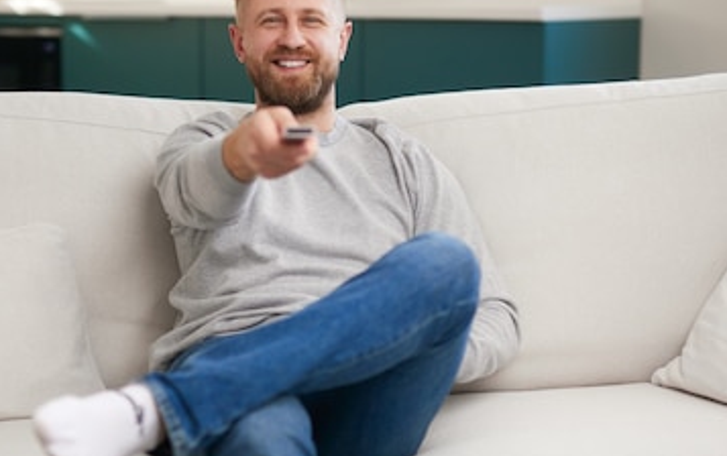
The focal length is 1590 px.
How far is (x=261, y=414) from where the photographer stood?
1859mm

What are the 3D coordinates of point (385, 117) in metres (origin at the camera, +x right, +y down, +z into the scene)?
(0.04, -0.18, 2.58)

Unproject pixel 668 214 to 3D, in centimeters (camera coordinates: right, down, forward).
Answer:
(49, -2, 256)

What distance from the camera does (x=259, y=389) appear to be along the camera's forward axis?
186cm

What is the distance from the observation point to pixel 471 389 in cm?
247

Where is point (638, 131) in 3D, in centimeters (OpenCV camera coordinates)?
(44, -16, 259)

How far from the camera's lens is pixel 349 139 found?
2.42 meters

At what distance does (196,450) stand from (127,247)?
561mm

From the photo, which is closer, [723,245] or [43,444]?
[43,444]

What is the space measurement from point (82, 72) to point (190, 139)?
3498mm

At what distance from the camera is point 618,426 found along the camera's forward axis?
7.32 ft

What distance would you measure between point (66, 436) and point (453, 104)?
3.48 ft

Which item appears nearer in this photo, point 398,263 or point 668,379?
point 398,263

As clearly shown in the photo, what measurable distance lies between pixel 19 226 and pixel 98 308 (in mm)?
174

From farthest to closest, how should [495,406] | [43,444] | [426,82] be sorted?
[426,82]
[495,406]
[43,444]

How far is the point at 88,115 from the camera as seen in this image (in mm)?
2470

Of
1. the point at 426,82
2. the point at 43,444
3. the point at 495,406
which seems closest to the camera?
the point at 43,444

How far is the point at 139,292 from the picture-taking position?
2.41 metres

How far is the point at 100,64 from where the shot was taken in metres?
5.64

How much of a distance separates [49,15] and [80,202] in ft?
11.6

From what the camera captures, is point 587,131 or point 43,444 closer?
point 43,444

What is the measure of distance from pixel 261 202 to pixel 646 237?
2.19 feet

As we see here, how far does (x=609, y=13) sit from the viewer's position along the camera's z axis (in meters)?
5.00
